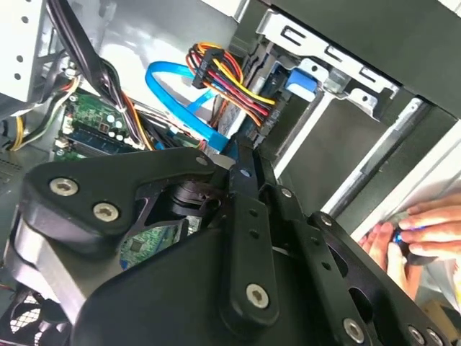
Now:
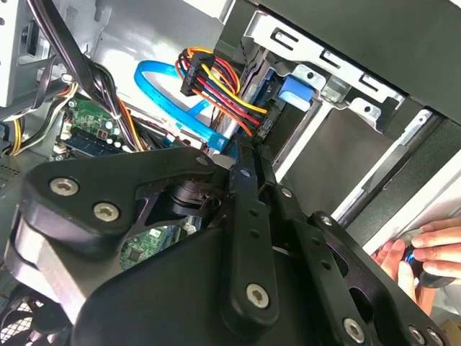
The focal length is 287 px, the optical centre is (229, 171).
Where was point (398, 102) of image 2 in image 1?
[393, 92]
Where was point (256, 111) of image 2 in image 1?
[265, 102]
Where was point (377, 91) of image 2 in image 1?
[374, 82]
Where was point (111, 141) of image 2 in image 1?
[113, 134]
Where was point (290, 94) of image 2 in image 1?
[296, 86]
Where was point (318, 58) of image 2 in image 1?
[322, 53]
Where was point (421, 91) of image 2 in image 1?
[412, 82]
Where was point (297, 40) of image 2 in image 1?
[305, 37]
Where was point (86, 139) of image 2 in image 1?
[88, 133]
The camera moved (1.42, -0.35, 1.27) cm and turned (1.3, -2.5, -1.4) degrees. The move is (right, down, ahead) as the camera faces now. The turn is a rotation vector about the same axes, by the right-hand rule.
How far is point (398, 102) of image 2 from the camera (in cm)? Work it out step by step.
In image 1: (393, 92)
Lens distortion: small
Corrected for the turn = (393, 92) rotated by (-1.3, 2.5, 1.4) degrees = (411, 101)
Disparity in x = 411 - 398 = 13 px
Pixels from centre = 411 - 229 = 182 px
Depth = (focal length * move right - pixels from centre * move ahead) / disparity = (287 * 1.42 - 182 * 1.27) / 13 = (407.54 - 231.14) / 13 = 176.4 / 13 = 13.6 cm
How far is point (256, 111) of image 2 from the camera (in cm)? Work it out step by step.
In image 1: (265, 102)
Lens distortion: small
Corrected for the turn = (265, 102) rotated by (-1.3, 2.5, 1.4) degrees = (279, 109)
Disparity in x = 279 - 256 = 23 px
Pixels from centre = 279 - 229 = 50 px
Depth = (focal length * move right - pixels from centre * move ahead) / disparity = (287 * 1.42 - 50 * 1.27) / 23 = (407.54 - 63.5) / 23 = 344.04 / 23 = 15.0 cm
